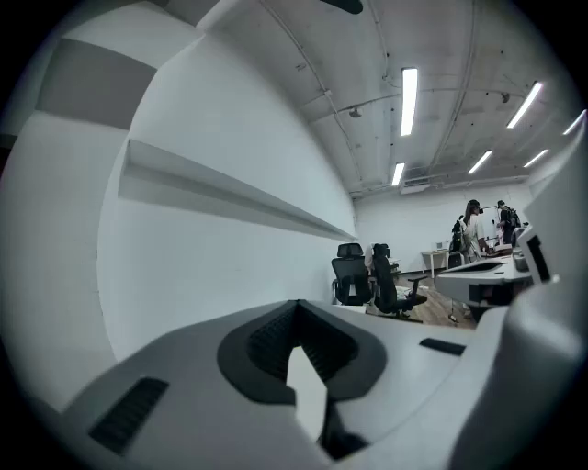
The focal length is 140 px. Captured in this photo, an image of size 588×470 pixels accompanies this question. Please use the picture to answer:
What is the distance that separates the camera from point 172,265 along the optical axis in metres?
0.431

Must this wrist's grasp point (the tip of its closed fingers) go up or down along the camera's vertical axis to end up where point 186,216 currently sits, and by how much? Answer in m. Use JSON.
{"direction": "up", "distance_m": 0.133}

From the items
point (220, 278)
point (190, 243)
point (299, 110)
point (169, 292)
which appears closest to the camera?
point (169, 292)

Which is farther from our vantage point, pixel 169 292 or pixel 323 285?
pixel 323 285

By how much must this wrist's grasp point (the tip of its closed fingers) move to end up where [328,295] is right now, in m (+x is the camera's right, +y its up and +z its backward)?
(0.481, -0.816, -1.770)

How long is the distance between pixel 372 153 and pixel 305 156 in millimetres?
2405

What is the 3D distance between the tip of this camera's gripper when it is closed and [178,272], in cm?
58.6

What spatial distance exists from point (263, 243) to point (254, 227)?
5.09 inches

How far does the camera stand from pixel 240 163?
0.600 meters

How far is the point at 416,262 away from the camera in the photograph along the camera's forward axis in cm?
396.7

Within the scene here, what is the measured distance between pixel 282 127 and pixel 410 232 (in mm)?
5374

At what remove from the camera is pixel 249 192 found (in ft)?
2.385

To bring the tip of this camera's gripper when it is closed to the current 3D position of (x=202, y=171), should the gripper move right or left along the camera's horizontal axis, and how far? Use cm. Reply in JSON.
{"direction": "left", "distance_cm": 37.8}

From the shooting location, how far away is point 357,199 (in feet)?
17.150

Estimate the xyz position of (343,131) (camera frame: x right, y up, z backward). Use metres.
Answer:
(0.768, 1.637, -1.833)

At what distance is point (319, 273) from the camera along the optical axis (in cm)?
166.4

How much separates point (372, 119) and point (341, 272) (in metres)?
2.599

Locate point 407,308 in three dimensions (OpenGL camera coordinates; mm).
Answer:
(1225, -805, -1156)

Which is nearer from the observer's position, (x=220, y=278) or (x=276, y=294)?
(x=220, y=278)

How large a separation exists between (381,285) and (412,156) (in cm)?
355.7

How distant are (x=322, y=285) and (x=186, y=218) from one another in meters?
1.610

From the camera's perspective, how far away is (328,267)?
1986mm

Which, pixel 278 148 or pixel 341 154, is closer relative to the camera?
pixel 278 148

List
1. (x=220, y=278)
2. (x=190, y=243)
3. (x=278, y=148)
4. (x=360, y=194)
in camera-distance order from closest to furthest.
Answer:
1. (x=190, y=243)
2. (x=220, y=278)
3. (x=278, y=148)
4. (x=360, y=194)

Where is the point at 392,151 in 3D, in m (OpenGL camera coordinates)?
(2.339, 1.985, -2.611)

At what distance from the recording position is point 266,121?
0.823 m

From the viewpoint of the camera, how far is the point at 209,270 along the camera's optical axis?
1.863 ft
